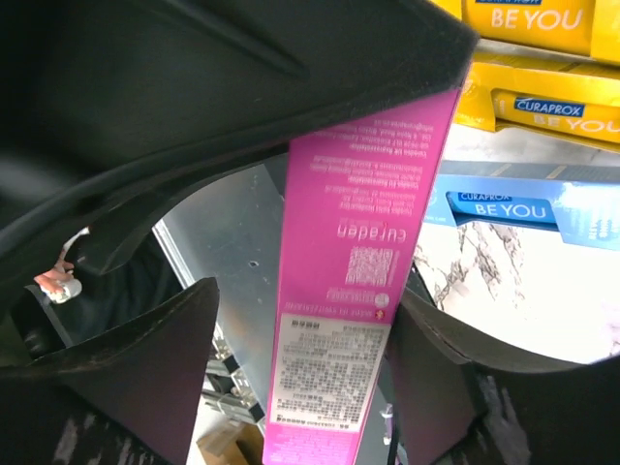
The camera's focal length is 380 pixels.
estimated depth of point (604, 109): 17.6 centimetres
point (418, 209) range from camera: 10.0 centimetres
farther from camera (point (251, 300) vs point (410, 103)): point (251, 300)
